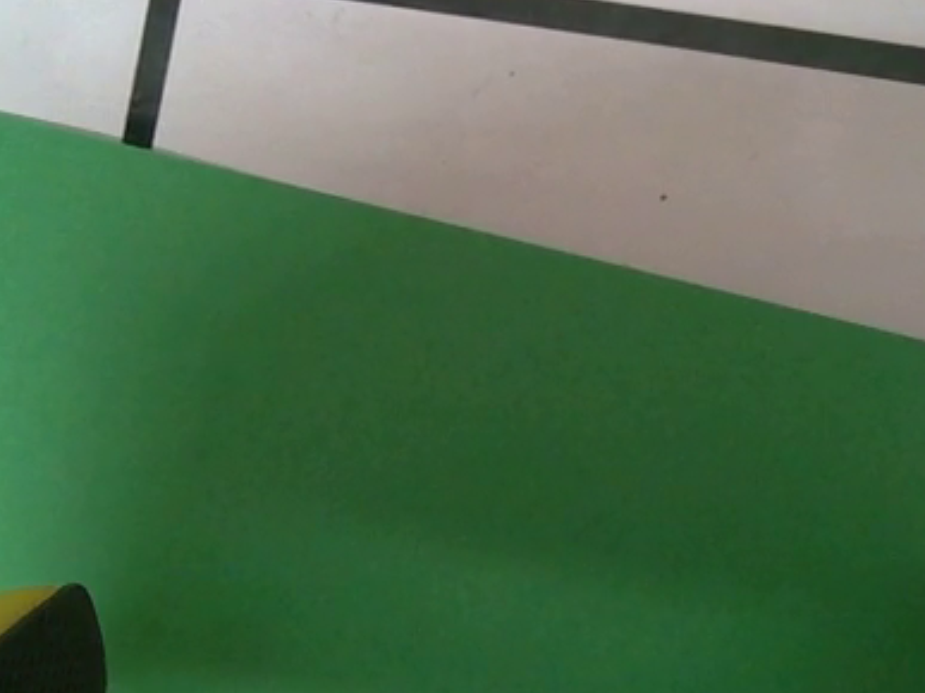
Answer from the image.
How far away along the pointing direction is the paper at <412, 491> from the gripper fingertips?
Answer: 1.5 centimetres.
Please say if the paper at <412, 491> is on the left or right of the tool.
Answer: Left.
